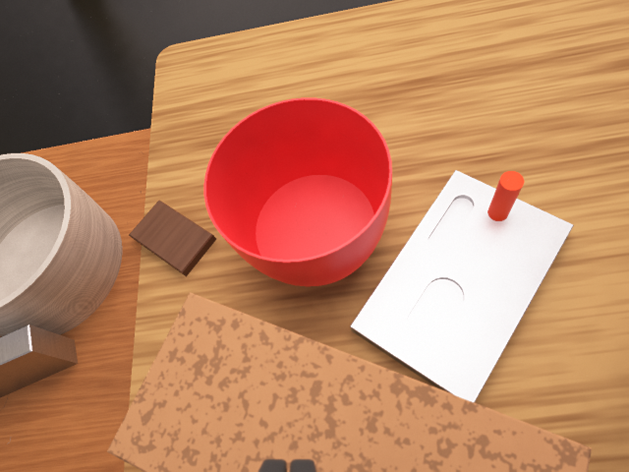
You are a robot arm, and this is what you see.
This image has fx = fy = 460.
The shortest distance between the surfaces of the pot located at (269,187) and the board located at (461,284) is 1.4 centimeters.
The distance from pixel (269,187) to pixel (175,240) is 7.4 centimeters.
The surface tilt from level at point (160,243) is 0°.
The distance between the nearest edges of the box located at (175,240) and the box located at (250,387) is 5.9 centimeters.
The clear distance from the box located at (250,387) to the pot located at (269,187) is 2.9 centimeters.
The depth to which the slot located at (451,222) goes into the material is 0.4 centimeters.
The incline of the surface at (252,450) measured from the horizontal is 0°.
